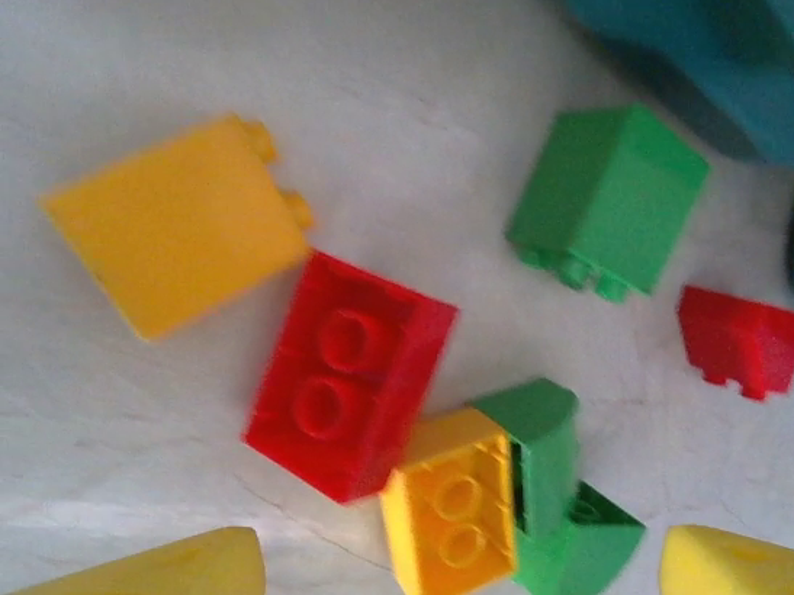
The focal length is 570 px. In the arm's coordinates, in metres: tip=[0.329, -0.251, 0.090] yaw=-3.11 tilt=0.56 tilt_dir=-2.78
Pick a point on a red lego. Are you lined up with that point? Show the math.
Red lego: at (359, 347)
Spot straight below the gripper: (374, 466)
Gap right in the picture ≈ 0.002 m
Gap up in the picture ≈ 0.024 m
Picture right, in the arm's axes = (cos(yaw), sin(yaw)) = (cos(-3.11), sin(-3.11)) = (-1.000, -0.032)
Picture up, in the arm's axes = (-sin(yaw), cos(yaw)) = (0.032, -1.000)
Move = gap right × picture right + gap up × picture up = 0.002 × (-1.000, -0.032) + 0.024 × (0.032, -1.000) = (-0.001, -0.024) m
Goal = tip + move = (0.329, -0.251) + (-0.001, -0.024) = (0.328, -0.275) m
Length of the move = √((-0.001)² + (-0.024)²) = 0.024 m
Lined up (within 0.02 m)? 0.024 ≥ 0.02, so no
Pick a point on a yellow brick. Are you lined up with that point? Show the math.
Yellow brick: at (179, 227)
Spot straight below the gripper: (374, 466)
Gap right in the picture ≈ -0.029 m
Gap up in the picture ≈ 0.051 m
Picture right, in the arm's axes = (cos(yaw), sin(yaw)) = (cos(-3.11), sin(-3.11)) = (-1.000, -0.032)
Picture up, in the arm's axes = (-sin(yaw), cos(yaw)) = (0.032, -1.000)
Move = gap right × picture right + gap up × picture up = -0.029 × (-1.000, -0.032) + 0.051 × (0.032, -1.000) = (0.031, -0.050) m
Goal = tip + move = (0.329, -0.251) + (0.031, -0.050) = (0.360, -0.301) m
Length of the move = √(0.031² + (-0.050)²) = 0.059 m
Lined up (within 0.02 m)? 0.059 ≥ 0.02, so no
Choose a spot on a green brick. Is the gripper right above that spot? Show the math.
Green brick: at (611, 193)
Spot straight below the gripper: (374, 466)
Gap right in the picture ≈ 0.064 m
Gap up in the picture ≈ 0.055 m
Picture right, in the arm's axes = (cos(yaw), sin(yaw)) = (cos(-3.11), sin(-3.11)) = (-1.000, -0.032)
Picture up, in the arm's axes = (-sin(yaw), cos(yaw)) = (0.032, -1.000)
Move = gap right × picture right + gap up × picture up = 0.064 × (-1.000, -0.032) + 0.055 × (0.032, -1.000) = (-0.062, -0.057) m
Goal = tip + move = (0.329, -0.251) + (-0.062, -0.057) = (0.267, -0.308) m
Length of the move = √((-0.062)² + (-0.057)²) = 0.084 m
Lined up (within 0.02 m)? 0.084 ≥ 0.02, so no
